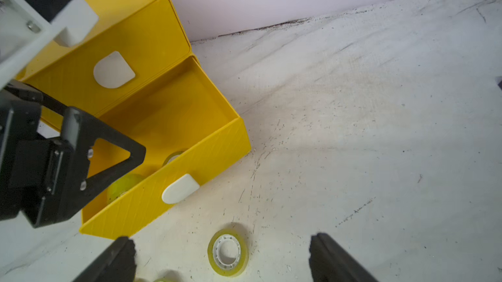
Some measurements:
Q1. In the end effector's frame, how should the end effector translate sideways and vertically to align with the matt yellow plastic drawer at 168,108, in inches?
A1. left by 3 in, down by 2 in

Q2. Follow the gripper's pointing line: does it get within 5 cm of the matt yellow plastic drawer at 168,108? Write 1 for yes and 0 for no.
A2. 0

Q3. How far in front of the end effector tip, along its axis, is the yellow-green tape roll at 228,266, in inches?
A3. 4 in

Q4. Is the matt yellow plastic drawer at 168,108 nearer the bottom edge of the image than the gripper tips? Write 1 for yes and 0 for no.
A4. 0

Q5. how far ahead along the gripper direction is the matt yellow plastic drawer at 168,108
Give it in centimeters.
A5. 25 cm

